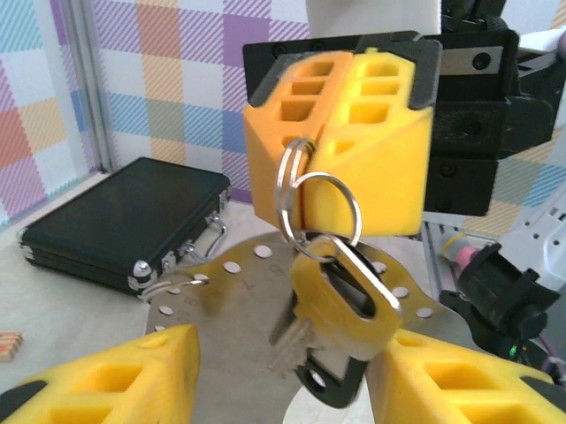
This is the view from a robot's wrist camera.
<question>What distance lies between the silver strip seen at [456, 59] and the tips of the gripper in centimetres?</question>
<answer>roughly 12 centimeters</answer>
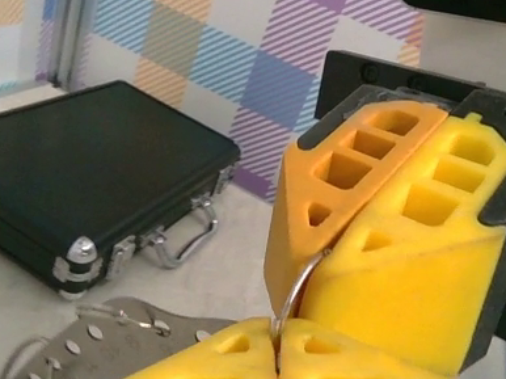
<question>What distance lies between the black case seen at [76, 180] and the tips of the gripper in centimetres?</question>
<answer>roughly 43 centimeters</answer>
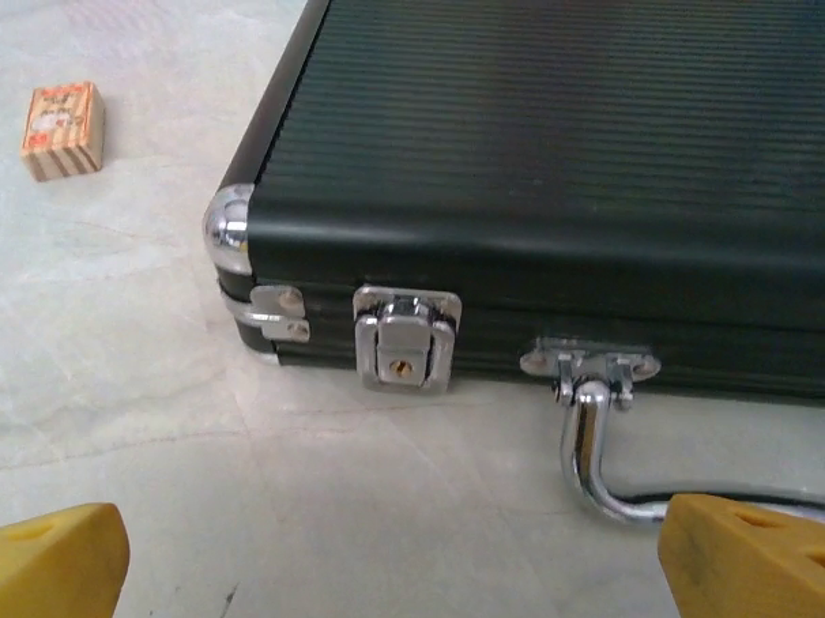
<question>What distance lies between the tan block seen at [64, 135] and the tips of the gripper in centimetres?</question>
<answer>roughly 24 centimeters</answer>
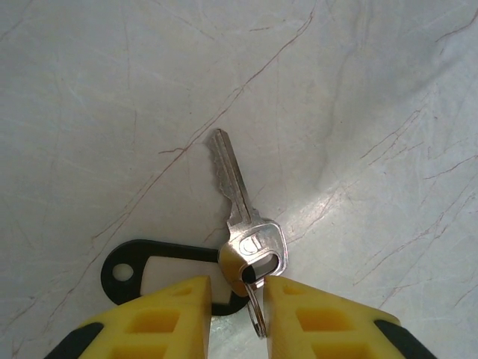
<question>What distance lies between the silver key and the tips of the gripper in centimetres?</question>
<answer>roughly 2 centimeters</answer>
